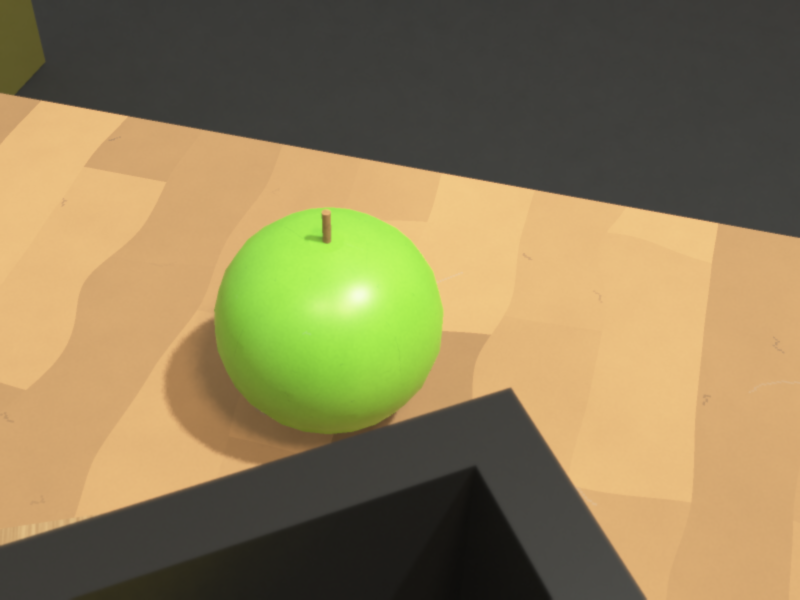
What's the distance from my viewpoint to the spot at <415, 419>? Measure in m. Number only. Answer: 0.177
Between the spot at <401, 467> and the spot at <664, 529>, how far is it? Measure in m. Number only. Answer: 0.160
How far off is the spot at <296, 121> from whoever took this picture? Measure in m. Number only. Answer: 1.507
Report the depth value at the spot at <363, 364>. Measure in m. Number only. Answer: 0.290
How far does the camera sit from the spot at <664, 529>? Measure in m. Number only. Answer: 0.306
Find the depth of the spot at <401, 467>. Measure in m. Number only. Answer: 0.170
